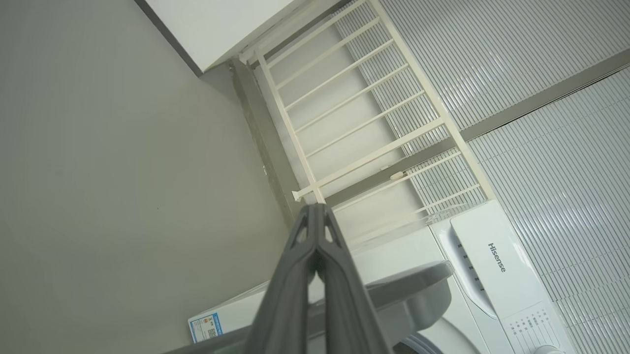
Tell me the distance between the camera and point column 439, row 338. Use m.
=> 0.422 m.
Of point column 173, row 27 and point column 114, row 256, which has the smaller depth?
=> Point column 114, row 256.
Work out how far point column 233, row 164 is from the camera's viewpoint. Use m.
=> 1.176 m.
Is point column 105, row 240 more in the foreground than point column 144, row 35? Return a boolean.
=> True
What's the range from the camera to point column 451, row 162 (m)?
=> 1.125 m.
